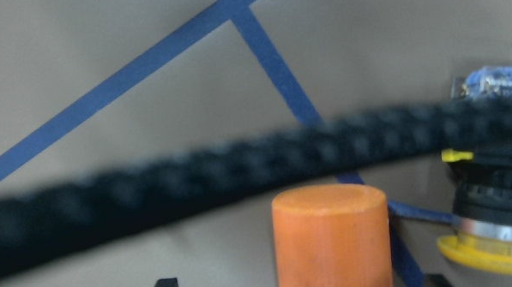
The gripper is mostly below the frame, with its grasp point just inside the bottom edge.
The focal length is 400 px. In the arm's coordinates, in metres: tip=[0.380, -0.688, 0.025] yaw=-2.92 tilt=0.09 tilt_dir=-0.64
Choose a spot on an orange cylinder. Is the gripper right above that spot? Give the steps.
Orange cylinder: at (331, 237)
Going straight down, the gripper lands at: (297, 285)
Error right in the picture ≈ 0.013 m
Error up in the picture ≈ 0.024 m
Picture right, in the arm's axes = (cos(yaw), sin(yaw)) = (cos(-2.92), sin(-2.92)) = (-0.976, -0.220)
Picture up, in the arm's axes = (-sin(yaw), cos(yaw)) = (0.220, -0.976)
Move = error right * picture right + error up * picture up = 0.013 * (-0.976, -0.220) + 0.024 * (0.220, -0.976) = (-0.007, -0.026) m
Target = tip + move = (0.380, -0.688) + (-0.007, -0.026) = (0.373, -0.714) m
Distance to move = sqrt((-0.007)^2 + (-0.026)^2) = 0.027 m
Lined up (within 0.02 m)? 0.027 >= 0.02, so no
